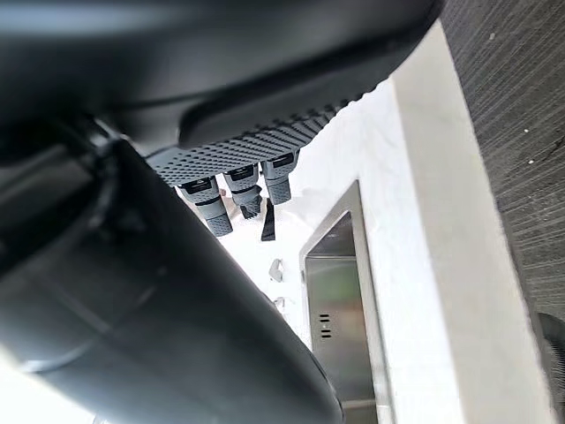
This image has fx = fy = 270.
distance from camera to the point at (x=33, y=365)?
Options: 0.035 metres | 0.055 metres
0.055 metres
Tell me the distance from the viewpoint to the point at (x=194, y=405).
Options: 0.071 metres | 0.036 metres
0.071 metres
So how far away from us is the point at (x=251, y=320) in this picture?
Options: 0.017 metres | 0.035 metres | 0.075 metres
0.075 metres
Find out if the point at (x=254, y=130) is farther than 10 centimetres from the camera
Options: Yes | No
No
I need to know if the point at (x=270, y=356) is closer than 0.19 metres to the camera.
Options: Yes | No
Yes
